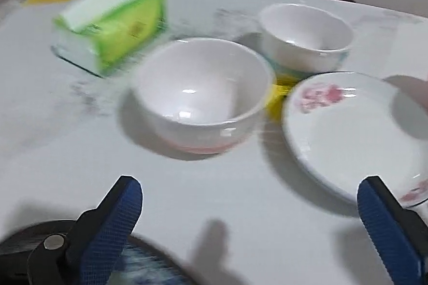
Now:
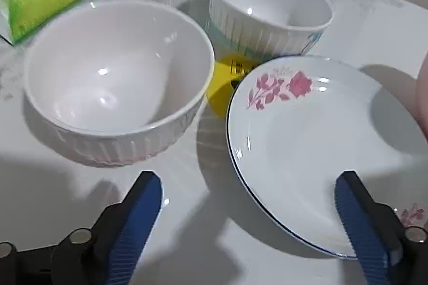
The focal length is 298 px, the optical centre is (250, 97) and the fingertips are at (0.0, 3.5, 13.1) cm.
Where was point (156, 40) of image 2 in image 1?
[226, 68]
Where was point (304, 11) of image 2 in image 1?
[332, 37]
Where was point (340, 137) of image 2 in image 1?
[367, 131]
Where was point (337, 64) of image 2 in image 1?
[362, 76]
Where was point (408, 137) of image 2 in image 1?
[424, 128]
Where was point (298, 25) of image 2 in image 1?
[328, 49]
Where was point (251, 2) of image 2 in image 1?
[292, 34]
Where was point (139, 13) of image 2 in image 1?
[212, 48]
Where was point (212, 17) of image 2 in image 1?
[263, 48]
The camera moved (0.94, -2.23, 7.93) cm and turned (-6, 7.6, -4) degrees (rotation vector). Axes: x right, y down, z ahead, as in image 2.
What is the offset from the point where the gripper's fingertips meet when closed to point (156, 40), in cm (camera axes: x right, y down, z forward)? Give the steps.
In image 1: (226, 68)
Lens distortion: too large to triangulate
Estimated depth ≈ 21.2 cm
Right of the camera ≈ -7.0 cm
Down from the camera ≈ -4.3 cm
Offset = (right, down, depth) - fingertips = (-7.0, -4.3, 21.2) - (0.0, 3.5, 13.1) = (-7.0, -7.8, 8.1) cm
Is that point where the fingertips would close? no
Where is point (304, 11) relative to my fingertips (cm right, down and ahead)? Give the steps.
In image 1: (332, 37)
Lens distortion: small
Corrected for the turn = (332, 37) rotated by (6, -7.6, 4) degrees = (297, 10)
Parallax in x = 297 - 304 = -7 px, too small to triangulate
Estimated depth ≈ 29.7 cm
Right of the camera ≈ 5.6 cm
Down from the camera ≈ -8.9 cm
Offset = (right, down, depth) - fingertips = (5.6, -8.9, 29.7) - (0.0, 3.5, 13.1) = (5.6, -12.4, 16.6) cm
Is that point where the fingertips would close? no
